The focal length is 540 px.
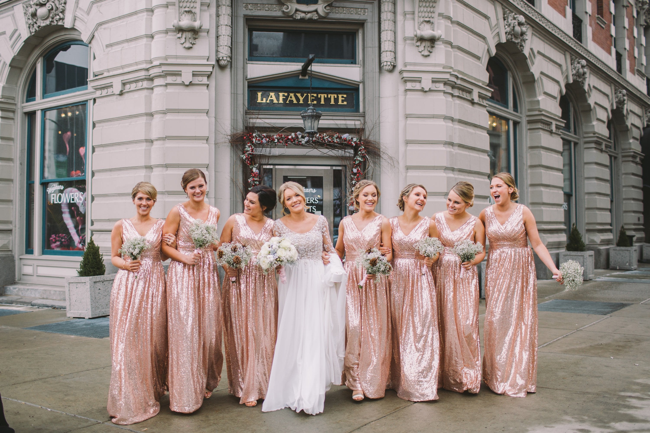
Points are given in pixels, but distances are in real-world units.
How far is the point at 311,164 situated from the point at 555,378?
266 inches

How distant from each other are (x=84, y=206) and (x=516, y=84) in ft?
37.9

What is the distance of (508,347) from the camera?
17.3 ft

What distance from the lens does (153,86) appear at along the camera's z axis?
10.5 m

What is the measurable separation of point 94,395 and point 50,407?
1.46ft

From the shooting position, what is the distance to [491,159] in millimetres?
13977

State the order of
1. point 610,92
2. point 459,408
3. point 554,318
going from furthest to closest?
point 610,92
point 554,318
point 459,408

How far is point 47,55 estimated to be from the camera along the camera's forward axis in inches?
508

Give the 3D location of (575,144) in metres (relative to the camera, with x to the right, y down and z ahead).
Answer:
(8.62, -2.49, 18.73)

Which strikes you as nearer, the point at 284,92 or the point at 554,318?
the point at 554,318

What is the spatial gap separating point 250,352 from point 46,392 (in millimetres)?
2065

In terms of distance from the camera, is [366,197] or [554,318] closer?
[366,197]

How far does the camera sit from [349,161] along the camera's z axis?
11109 mm

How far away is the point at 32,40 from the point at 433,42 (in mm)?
9181

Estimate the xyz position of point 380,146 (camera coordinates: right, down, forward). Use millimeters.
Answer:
(1123, -1407, 11008)

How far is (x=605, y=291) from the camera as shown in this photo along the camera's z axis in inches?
504

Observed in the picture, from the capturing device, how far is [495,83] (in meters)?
14.2

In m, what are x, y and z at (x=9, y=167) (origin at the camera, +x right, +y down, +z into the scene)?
(-7.57, -1.18, 13.08)

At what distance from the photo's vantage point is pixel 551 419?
14.3ft

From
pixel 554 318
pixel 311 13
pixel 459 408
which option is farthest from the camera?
pixel 311 13

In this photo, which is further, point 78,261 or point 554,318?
point 78,261

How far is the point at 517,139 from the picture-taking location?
15.2 meters

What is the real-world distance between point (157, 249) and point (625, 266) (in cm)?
1809
